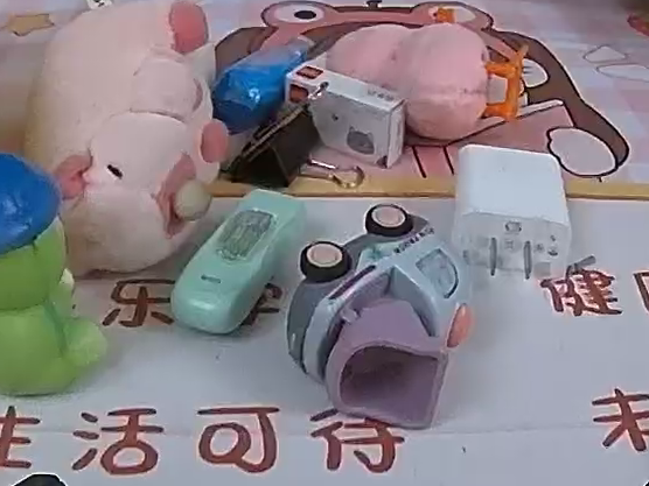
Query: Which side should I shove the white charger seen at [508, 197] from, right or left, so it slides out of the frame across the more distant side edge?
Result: right
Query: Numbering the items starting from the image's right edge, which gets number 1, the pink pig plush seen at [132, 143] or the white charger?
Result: the white charger
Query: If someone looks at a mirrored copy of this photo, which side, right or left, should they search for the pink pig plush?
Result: right
